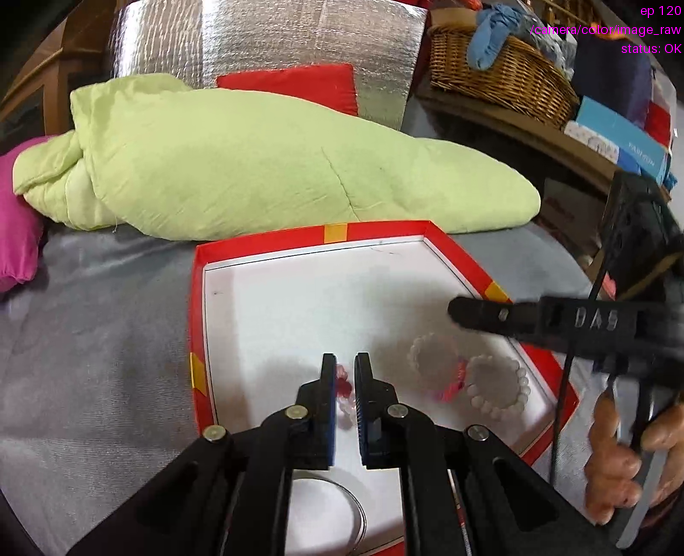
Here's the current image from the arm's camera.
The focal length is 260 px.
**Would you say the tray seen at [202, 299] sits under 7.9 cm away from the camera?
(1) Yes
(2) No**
2

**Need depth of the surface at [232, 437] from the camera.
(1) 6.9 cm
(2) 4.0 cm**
1

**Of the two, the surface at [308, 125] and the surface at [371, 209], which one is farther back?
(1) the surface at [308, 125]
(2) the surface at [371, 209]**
2

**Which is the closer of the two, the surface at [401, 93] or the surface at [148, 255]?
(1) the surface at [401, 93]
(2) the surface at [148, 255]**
2

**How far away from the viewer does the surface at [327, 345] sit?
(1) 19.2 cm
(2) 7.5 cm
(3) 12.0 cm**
1

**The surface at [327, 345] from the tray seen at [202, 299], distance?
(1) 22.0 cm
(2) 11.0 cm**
2

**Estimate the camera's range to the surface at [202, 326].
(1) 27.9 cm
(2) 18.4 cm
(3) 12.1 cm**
2

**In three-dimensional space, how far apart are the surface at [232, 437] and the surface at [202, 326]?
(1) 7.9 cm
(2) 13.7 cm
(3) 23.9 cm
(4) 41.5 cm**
2

